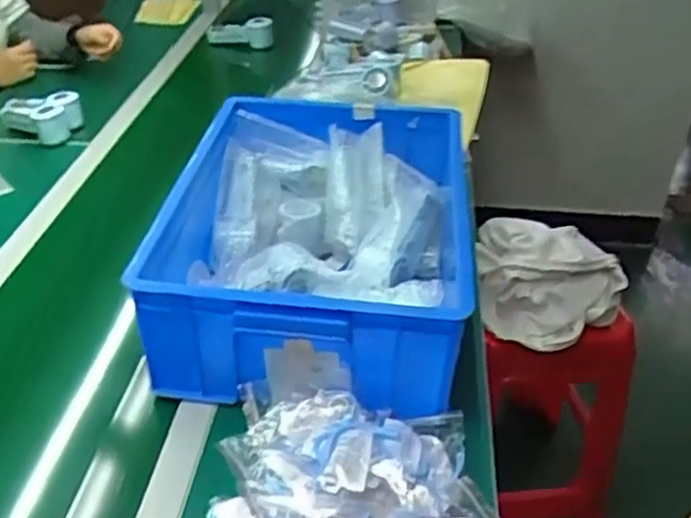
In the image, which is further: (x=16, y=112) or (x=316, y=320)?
(x=16, y=112)

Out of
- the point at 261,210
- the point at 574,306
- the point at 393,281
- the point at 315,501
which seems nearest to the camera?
the point at 315,501

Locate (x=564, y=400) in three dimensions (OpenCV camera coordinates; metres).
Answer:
(0.511, 0.331, 1.685)

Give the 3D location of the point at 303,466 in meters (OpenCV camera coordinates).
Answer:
(-0.040, 0.197, 0.672)

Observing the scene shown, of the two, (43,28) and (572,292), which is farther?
(43,28)

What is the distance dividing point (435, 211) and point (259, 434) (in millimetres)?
376

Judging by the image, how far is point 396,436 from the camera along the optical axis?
72.0 centimetres

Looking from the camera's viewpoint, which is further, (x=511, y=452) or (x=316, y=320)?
(x=511, y=452)

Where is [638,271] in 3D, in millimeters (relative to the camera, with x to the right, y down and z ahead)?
(899, 37, 2231)

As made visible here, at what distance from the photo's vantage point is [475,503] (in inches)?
26.57

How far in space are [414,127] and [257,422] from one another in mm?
489

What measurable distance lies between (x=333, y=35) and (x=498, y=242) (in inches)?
22.73

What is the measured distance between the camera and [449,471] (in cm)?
69.7

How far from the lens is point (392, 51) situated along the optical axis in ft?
4.56

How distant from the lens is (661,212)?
231.4cm

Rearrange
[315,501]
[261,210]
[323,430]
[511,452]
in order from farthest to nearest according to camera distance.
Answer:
1. [511,452]
2. [261,210]
3. [323,430]
4. [315,501]

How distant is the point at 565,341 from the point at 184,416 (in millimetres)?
652

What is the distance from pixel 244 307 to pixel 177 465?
17.9cm

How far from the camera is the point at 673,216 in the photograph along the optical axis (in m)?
2.33

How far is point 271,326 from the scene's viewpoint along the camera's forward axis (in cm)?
68.9

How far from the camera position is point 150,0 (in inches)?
82.69

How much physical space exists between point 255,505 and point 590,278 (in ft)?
2.37

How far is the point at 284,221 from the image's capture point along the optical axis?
36.76 inches
